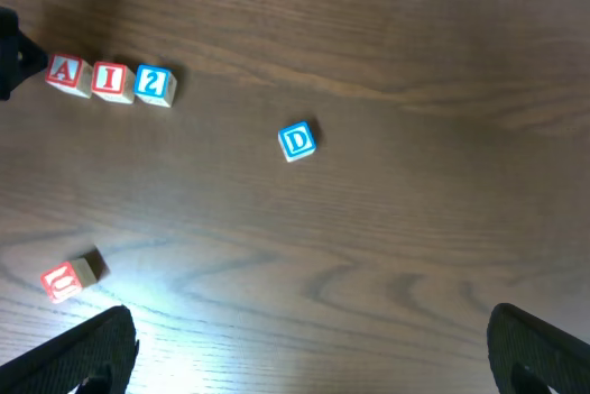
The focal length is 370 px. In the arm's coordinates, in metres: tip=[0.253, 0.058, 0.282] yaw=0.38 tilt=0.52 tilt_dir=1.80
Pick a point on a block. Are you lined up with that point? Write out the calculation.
Block: pixel (156, 83)
Going straight down, the gripper lands at: (283, 256)
Error right in the image ≈ -0.126 m
Error up in the image ≈ 0.169 m
Image right, in the arm's axes = (cos(yaw), sin(yaw)) = (cos(0.38), sin(0.38)) = (0.929, 0.371)
Image up, in the arm's axes = (-sin(yaw), cos(yaw)) = (-0.371, 0.929)
Move = error right × image right + error up × image up = -0.126 × (0.929, 0.371) + 0.169 × (-0.371, 0.929) = (-0.180, 0.110) m
New position = tip + move = (0.253, 0.058) + (-0.180, 0.110) = (0.073, 0.168) m
Length of the move = √((-0.180)² + 0.110²) = 0.211 m
Lined up (within 0.02 m)? 0.211 ≥ 0.02, so no
